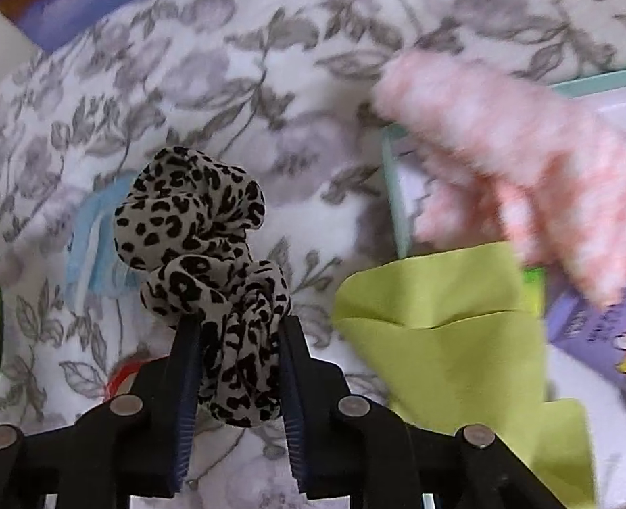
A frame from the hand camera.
Behind the spot at [129, 235], at a greater camera distance, sits the spot at [9, 65], by 321 mm.
The distance between the camera and the spot at [461, 230] comes out to 198 mm.
Seen from the camera, the spot at [419, 295] lies at a depth of 175 mm.
The 3D distance between the spot at [419, 295] and the spot at [461, 230] comes to 46 mm.
Measured from the camera, the spot at [162, 247] is 117 mm away.
Of the spot at [172, 480] and the spot at [266, 319], nearest the camera position is the spot at [172, 480].
